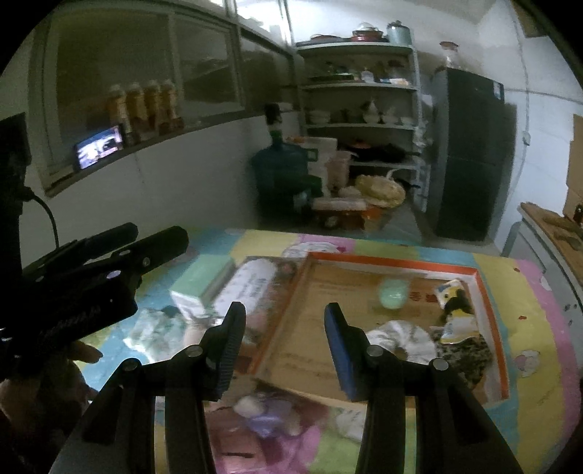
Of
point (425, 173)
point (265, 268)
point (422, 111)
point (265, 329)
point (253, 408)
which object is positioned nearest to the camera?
point (253, 408)

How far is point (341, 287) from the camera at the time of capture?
0.335 metres

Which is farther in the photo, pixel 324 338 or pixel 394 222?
pixel 394 222

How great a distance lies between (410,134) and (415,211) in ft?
2.648

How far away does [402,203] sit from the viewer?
1.182m

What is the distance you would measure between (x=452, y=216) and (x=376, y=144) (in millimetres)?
958

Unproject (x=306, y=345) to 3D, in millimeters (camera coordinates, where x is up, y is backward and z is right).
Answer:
(-120, -262, 24)

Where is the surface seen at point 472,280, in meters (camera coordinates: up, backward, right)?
(-0.053, -0.279, 0.309)

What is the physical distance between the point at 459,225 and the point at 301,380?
2.061 m

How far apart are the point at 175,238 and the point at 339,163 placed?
134.6 cm

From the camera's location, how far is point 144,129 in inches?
17.31

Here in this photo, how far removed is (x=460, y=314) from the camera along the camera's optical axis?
0.211 metres

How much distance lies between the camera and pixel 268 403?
0.175m

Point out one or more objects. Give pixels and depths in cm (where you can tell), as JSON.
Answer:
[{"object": "white cloth", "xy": [404, 339], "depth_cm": 21.8}, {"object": "green soft ball", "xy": [393, 295], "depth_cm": 25.8}, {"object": "orange-rimmed cardboard box", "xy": [400, 262], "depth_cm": 32.5}, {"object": "leopard-print cloth", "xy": [470, 350]}, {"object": "yellow-and-black plush", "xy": [455, 306], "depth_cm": 22.6}]

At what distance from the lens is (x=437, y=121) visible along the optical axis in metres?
1.358

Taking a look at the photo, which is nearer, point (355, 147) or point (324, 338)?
point (324, 338)

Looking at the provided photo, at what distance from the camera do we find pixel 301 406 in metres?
0.196

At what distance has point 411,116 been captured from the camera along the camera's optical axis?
60.79 inches
